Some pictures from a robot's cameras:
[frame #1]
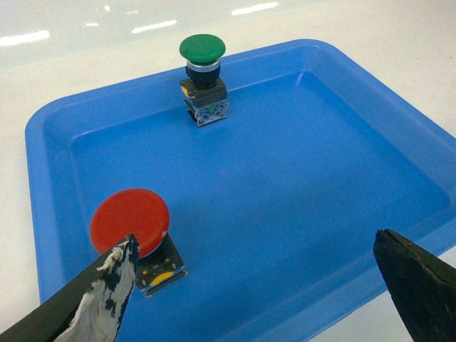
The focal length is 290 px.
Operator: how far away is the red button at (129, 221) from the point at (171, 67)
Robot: 10.3 inches
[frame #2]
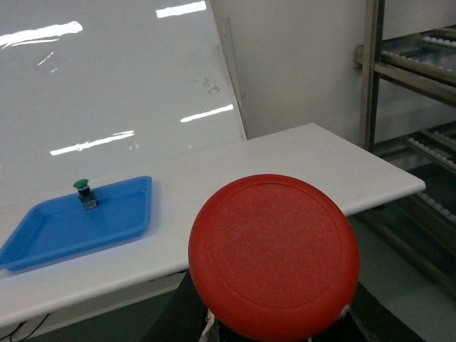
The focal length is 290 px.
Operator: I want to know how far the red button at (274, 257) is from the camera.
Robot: 2.5 inches
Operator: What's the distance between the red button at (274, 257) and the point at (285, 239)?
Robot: 0.2 inches
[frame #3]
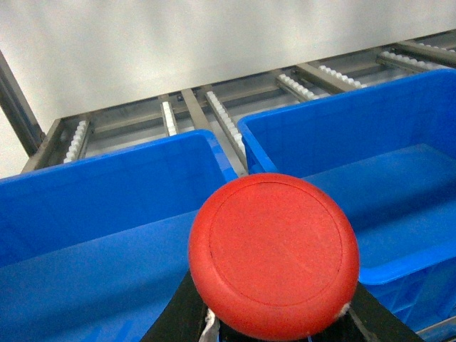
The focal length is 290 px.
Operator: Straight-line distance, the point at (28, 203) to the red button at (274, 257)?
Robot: 19.4 inches
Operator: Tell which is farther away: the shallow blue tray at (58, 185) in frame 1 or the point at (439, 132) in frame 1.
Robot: The point at (439, 132) in frame 1
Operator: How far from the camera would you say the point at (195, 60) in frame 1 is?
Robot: 8.9 inches
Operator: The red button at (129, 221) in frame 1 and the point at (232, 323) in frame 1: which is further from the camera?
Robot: The point at (232, 323) in frame 1
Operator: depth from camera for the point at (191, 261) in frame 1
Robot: 7.9 inches
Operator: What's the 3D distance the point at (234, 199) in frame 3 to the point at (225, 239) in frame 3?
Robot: 0.4 inches
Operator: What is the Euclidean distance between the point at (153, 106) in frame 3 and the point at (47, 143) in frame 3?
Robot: 14.0 inches
